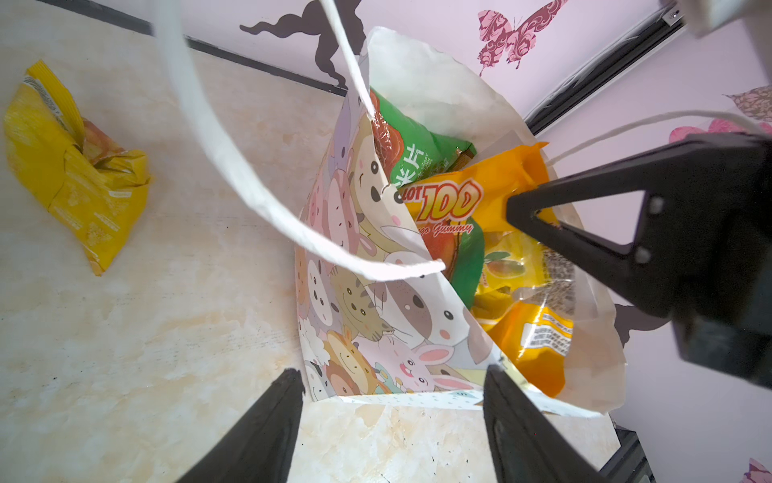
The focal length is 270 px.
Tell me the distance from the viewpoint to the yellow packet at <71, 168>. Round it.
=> Around 21 centimetres.
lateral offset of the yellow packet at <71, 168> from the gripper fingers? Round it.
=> 25 centimetres to the left.
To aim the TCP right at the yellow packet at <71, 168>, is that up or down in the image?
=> Up.
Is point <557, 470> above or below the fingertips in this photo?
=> Below.
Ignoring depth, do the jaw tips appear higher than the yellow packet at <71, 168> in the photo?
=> No.
